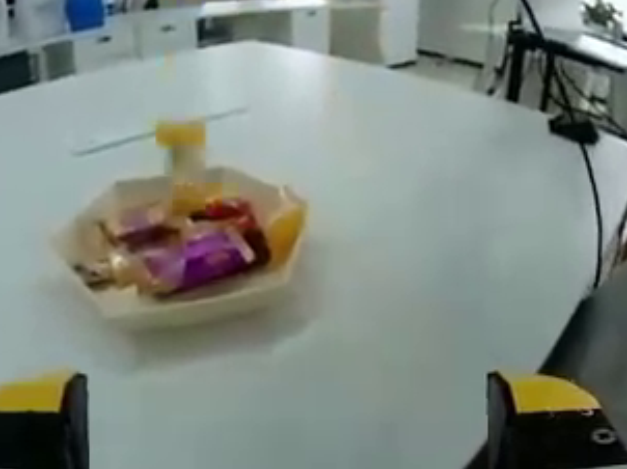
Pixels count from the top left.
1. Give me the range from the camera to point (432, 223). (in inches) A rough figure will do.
Somewhere near 16 in.
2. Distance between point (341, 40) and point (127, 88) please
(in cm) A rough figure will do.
The distance is about 353 cm.
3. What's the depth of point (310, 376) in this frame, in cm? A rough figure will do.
Estimated at 25 cm.
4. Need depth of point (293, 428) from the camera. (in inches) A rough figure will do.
About 9 in.
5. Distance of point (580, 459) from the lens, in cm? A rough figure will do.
Approximately 7 cm.
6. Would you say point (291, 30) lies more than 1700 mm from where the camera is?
yes
